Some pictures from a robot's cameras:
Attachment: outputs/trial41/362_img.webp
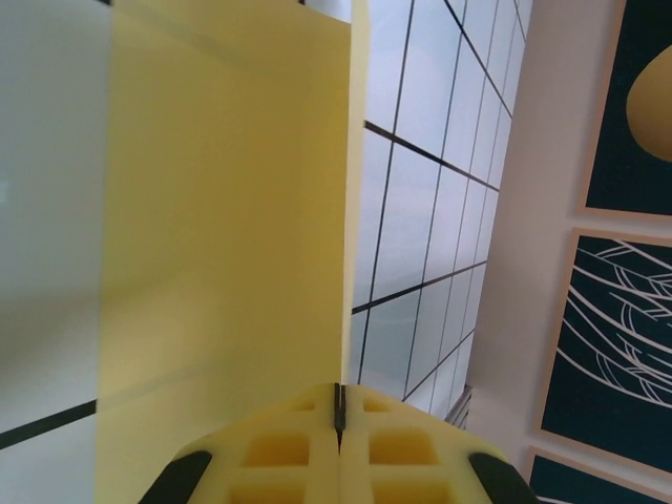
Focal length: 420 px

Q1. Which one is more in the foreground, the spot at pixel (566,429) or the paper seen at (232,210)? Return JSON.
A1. {"answer": "paper seen at (232,210)"}

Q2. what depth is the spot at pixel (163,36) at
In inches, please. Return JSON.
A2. {"answer_in": 4.2}

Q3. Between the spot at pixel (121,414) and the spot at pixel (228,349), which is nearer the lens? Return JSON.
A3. {"answer": "spot at pixel (121,414)"}

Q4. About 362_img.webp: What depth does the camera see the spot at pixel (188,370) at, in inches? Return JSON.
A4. {"answer_in": 5.3}

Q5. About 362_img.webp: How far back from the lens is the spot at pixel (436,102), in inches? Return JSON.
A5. {"answer_in": 11.6}

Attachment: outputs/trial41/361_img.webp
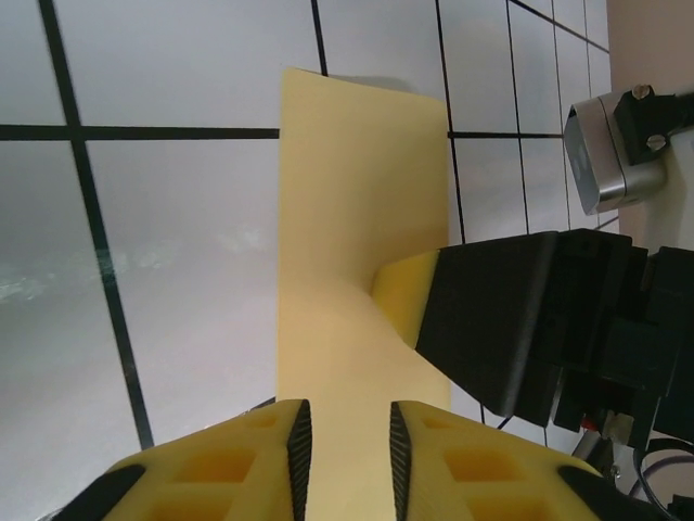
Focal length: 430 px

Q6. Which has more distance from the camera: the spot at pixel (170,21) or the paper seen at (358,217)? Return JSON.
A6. {"answer": "paper seen at (358,217)"}

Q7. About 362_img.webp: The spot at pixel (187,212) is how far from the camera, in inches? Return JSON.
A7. {"answer_in": 4.8}

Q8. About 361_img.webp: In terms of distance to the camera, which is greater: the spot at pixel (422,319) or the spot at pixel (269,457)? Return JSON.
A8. {"answer": "spot at pixel (422,319)"}

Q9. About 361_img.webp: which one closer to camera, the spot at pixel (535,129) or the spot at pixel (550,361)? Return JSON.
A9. {"answer": "spot at pixel (550,361)"}

